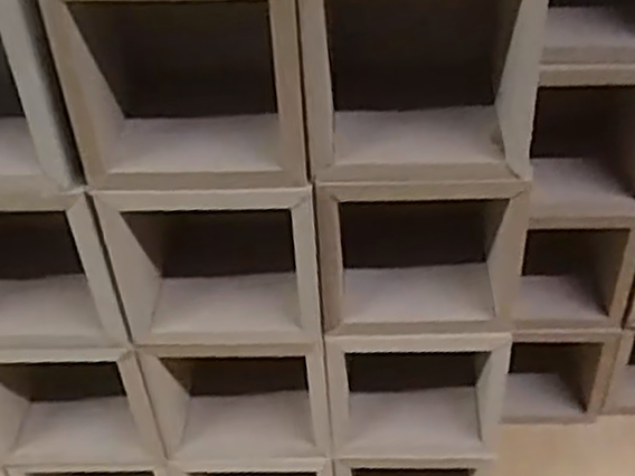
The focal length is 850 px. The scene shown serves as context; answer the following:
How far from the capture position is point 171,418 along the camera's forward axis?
0.31 meters

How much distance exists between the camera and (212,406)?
1.091ft

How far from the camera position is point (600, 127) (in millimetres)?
333

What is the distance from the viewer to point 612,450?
1.230 ft

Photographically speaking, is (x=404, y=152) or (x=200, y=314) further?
(x=200, y=314)

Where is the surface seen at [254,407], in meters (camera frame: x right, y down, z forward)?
(-0.024, 0.066, 0.333)

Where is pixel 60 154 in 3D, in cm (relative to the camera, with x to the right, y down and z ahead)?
(-6.9, -2.2, 23.6)

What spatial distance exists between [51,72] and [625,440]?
0.29 meters

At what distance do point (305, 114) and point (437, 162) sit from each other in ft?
0.13

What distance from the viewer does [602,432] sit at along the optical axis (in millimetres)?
388

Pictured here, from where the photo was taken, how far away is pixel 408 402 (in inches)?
12.98

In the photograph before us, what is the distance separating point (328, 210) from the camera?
0.811 feet

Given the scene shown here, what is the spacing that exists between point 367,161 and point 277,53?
0.04m

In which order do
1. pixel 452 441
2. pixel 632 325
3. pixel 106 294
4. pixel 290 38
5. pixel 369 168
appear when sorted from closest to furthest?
pixel 290 38 < pixel 369 168 < pixel 106 294 < pixel 452 441 < pixel 632 325

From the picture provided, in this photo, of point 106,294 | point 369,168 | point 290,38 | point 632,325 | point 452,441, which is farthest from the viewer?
point 632,325

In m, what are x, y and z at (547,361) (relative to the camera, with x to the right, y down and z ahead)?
(0.112, 0.060, 0.408)

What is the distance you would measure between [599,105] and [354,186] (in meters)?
0.14

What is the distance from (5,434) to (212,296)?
0.314 feet

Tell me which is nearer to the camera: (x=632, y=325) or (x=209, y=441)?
(x=209, y=441)

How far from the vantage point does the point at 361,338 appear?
0.28 metres

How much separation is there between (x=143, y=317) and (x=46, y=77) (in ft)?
0.29

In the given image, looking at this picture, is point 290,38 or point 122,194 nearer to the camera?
point 290,38

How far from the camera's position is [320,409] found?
0.981ft
